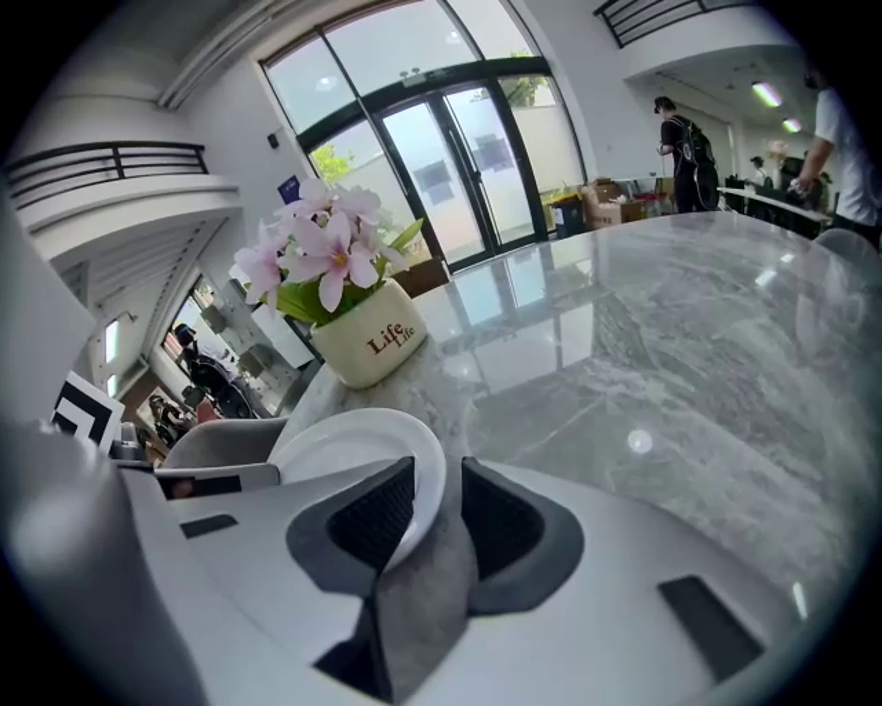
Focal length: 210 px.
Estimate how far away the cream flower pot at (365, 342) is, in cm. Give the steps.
True size ≈ 7.1 cm
Opposite edges: (353, 308), (392, 370)
Size in the image = √((392 - 353)² + (370 - 308)²) = 73 px
Distance = focal length × true size / size in the image = 210 × 7.1 / 73 = 20.4 cm
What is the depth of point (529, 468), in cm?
9.8
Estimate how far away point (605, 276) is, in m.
0.198
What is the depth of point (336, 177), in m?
1.997
